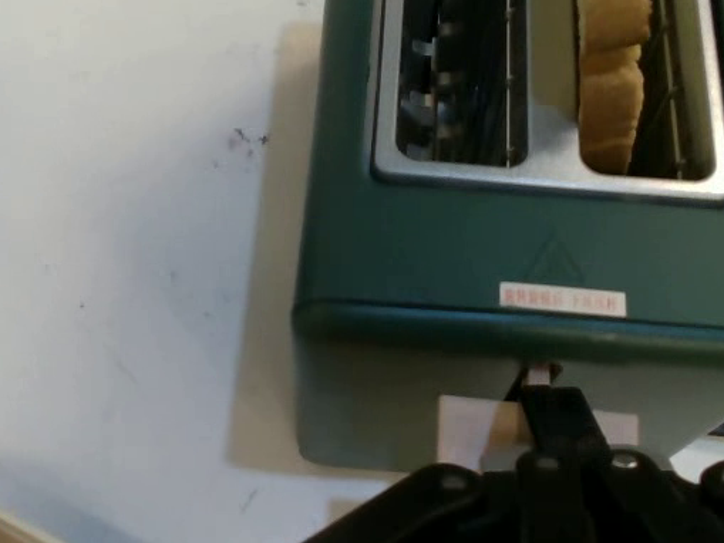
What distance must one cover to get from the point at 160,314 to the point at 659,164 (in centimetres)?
21.6

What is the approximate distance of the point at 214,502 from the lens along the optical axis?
13.18 inches

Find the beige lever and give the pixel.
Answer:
(482, 428)

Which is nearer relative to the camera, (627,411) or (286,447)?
(627,411)

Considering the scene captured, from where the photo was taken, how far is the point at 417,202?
212mm

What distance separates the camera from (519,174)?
21.6 cm

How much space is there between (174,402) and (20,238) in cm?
10.3

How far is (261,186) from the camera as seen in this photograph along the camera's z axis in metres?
0.396

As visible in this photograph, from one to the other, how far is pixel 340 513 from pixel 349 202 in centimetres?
16.4

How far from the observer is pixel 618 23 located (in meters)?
0.203

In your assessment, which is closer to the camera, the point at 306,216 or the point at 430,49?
the point at 306,216

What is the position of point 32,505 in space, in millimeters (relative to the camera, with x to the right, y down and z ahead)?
(-125, 89, 333)

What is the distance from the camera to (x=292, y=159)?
1.322ft

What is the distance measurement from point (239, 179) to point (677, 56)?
0.211m

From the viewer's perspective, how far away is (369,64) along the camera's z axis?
23.0 centimetres

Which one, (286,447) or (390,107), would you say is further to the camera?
(286,447)

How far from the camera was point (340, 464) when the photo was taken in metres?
0.327

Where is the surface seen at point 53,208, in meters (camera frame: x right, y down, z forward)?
(-0.136, -0.028, 0.389)
